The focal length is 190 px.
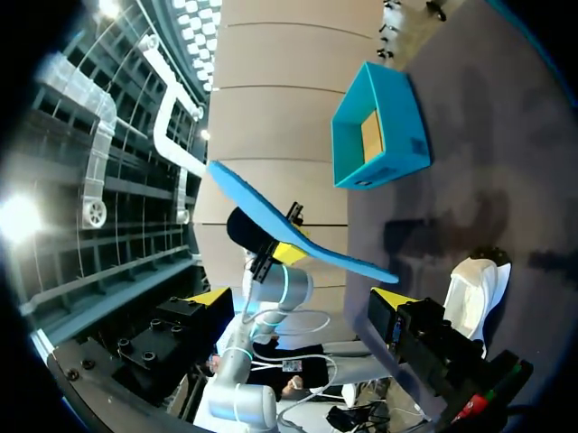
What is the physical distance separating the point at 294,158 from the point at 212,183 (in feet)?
2.87

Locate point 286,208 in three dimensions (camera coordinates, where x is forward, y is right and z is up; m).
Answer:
(1.701, -0.134, 0.118)

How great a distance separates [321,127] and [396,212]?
1579 mm

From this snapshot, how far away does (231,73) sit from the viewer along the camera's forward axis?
1400 mm

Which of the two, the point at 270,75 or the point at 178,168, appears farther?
the point at 178,168

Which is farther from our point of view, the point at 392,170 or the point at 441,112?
the point at 392,170

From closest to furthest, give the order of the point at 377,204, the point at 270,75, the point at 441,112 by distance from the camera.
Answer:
the point at 441,112 < the point at 377,204 < the point at 270,75

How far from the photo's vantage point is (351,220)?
888mm

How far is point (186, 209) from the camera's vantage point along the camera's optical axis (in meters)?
5.69

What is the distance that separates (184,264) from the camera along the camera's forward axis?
5.55 m

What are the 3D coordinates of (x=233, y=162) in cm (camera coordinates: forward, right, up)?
(180.4, -70.2, 60.9)

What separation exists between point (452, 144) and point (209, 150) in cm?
201.9

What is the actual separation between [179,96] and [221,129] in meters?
4.01

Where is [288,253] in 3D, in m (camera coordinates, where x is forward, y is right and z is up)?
(0.206, -0.014, -0.035)

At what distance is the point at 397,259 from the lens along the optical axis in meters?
0.51

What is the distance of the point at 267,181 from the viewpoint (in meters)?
1.77

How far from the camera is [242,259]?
1.75 meters

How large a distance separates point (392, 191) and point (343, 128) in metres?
0.35

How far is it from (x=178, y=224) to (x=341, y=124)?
6.74 metres

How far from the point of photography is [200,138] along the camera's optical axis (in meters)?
5.28

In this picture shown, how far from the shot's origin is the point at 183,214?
5.50 m

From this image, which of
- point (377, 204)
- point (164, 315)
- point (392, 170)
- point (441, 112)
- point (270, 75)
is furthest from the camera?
point (270, 75)

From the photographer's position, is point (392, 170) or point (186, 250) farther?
point (186, 250)
